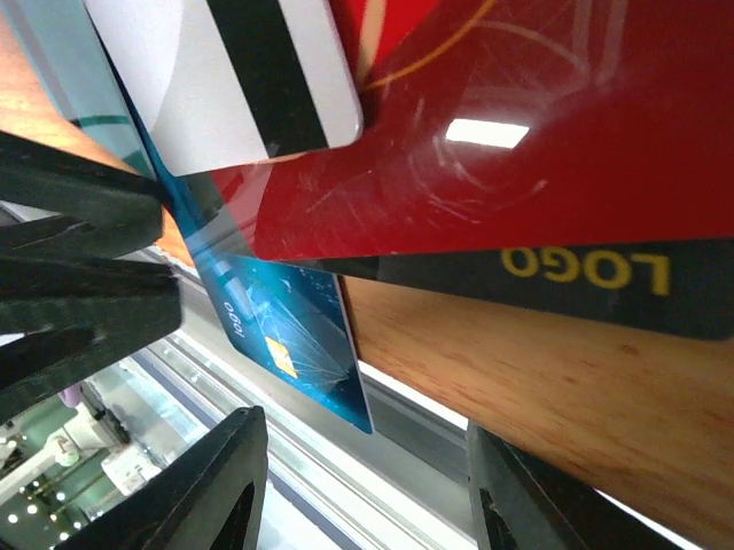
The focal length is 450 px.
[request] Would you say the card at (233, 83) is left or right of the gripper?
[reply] My answer: left.
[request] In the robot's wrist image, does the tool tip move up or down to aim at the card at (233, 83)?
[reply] Nudge it up.
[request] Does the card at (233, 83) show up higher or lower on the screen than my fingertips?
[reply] In the photo, the card at (233, 83) appears higher than the fingertips.
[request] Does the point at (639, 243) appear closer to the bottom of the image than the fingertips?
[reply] No.
